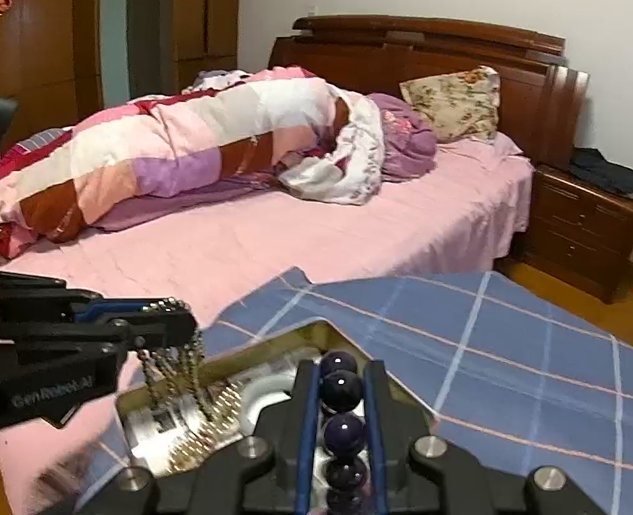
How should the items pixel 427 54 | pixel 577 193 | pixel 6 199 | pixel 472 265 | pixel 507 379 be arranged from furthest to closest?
pixel 427 54, pixel 577 193, pixel 472 265, pixel 6 199, pixel 507 379

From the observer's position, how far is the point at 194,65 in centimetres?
270.8

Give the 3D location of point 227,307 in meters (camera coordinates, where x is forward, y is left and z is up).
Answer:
(0.627, 0.146, -0.081)

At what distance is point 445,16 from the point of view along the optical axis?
1788 millimetres

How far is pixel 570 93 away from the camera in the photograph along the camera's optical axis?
1356 millimetres

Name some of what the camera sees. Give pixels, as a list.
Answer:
- purple bead bracelet [343, 434]

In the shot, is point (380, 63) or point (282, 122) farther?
point (380, 63)

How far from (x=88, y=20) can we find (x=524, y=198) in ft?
8.69

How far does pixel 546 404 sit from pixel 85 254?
904 millimetres

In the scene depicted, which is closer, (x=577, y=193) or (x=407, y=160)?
(x=407, y=160)

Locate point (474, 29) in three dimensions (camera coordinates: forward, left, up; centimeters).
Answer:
(160.9, -77.1, 115.3)

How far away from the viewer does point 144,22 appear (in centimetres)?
257.9

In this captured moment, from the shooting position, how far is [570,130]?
1.40 meters

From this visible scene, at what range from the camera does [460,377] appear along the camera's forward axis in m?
0.34

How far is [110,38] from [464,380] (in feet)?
12.28

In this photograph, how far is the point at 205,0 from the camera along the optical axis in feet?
8.24

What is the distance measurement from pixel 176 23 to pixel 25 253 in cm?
237.7

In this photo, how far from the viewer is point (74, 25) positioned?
190.5cm
